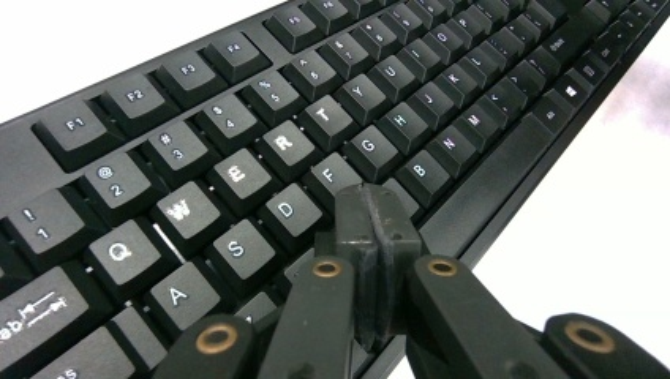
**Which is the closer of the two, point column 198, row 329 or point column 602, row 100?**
point column 198, row 329

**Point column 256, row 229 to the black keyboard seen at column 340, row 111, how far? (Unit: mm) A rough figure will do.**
53

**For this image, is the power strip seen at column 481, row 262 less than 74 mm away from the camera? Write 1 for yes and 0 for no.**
No power strip in view.

